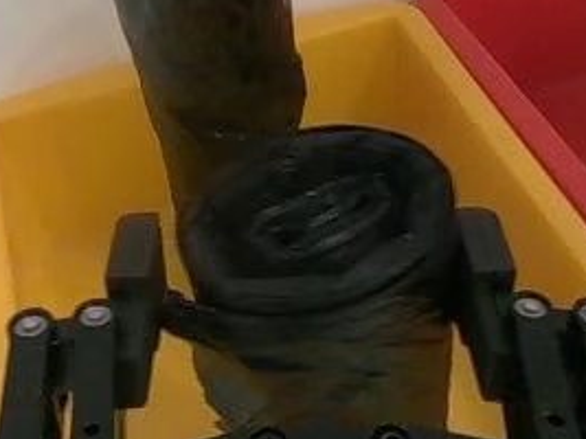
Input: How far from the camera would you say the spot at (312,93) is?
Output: 357 mm
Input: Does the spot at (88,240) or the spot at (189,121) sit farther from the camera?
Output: The spot at (88,240)
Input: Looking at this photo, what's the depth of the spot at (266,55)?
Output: 237 mm
